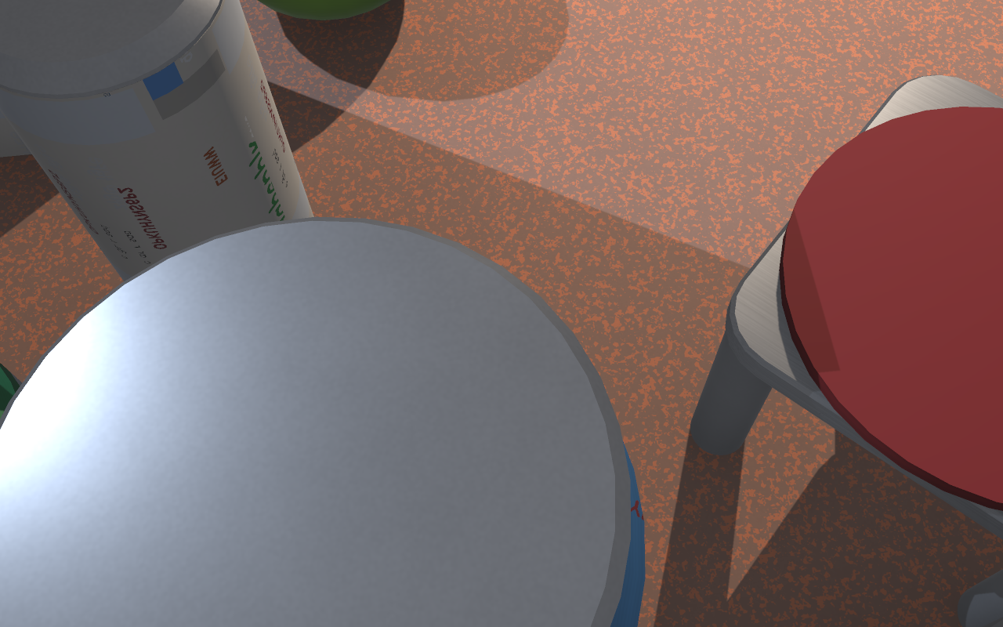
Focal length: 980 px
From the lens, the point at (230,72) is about 7.8 inches away.
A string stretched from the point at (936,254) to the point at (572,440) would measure 5.6 inches.
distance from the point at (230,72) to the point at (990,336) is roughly 6.7 inches
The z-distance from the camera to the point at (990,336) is 8.5 inches.
